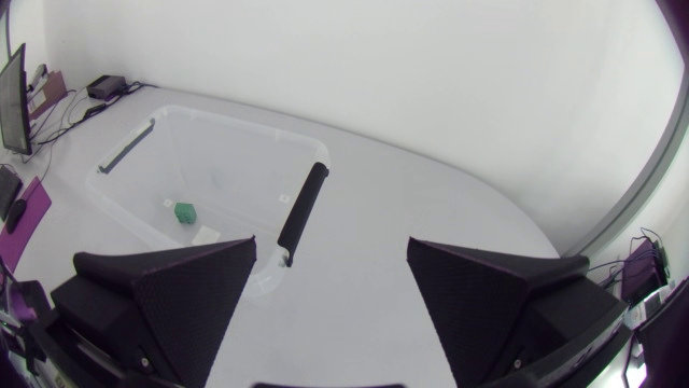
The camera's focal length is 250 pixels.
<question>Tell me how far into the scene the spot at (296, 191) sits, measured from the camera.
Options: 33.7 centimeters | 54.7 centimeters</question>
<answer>33.7 centimeters</answer>
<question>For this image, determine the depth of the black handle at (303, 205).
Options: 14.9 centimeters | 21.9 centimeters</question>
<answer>21.9 centimeters</answer>
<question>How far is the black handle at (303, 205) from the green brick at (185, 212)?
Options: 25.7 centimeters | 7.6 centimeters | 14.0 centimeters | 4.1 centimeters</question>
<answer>25.7 centimeters</answer>
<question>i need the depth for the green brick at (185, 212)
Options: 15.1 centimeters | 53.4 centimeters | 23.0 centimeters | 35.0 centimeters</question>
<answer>35.0 centimeters</answer>
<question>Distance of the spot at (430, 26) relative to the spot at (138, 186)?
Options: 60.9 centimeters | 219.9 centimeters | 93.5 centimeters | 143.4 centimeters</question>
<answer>60.9 centimeters</answer>
